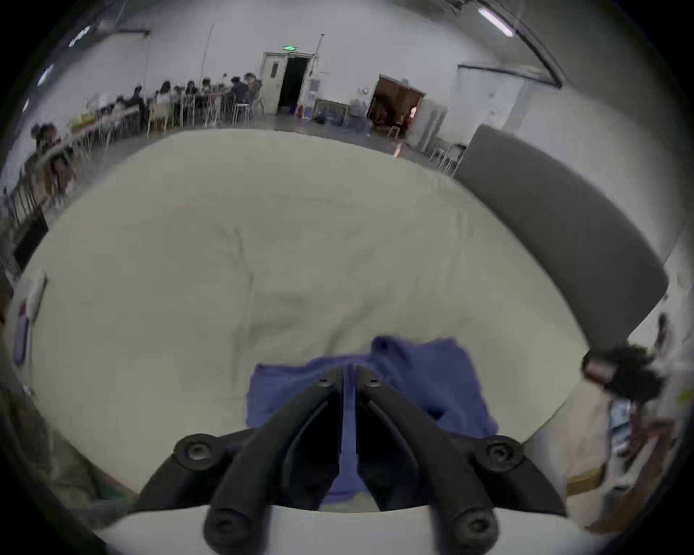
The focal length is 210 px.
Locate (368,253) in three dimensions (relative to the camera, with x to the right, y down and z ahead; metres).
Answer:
(0.040, -0.047, 0.388)

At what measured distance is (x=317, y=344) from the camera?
0.241 metres

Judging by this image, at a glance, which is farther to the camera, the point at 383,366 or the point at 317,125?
the point at 317,125

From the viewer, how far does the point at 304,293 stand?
0.288 metres

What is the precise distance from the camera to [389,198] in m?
0.607

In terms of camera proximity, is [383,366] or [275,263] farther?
[275,263]

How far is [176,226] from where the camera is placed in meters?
0.301

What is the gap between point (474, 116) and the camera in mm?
5077

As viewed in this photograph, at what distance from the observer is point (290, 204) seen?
1.435ft

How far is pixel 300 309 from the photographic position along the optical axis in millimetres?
268

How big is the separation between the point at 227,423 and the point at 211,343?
94mm

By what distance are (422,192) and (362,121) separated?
5857mm

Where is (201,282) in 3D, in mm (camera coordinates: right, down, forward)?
(-210, 6, 248)

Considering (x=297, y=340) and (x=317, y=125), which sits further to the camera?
(x=317, y=125)

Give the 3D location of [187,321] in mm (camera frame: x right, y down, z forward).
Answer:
(-202, 55, 206)

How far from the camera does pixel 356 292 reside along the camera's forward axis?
1.031ft

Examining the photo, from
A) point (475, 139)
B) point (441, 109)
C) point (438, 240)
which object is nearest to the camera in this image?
point (438, 240)

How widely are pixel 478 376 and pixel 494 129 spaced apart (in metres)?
1.467

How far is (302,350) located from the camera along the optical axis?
9.07 inches

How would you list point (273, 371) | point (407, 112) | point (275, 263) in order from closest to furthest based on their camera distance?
1. point (273, 371)
2. point (275, 263)
3. point (407, 112)

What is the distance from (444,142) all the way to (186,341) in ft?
24.126

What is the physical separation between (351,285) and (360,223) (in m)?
0.193

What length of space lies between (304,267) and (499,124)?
8.559 meters
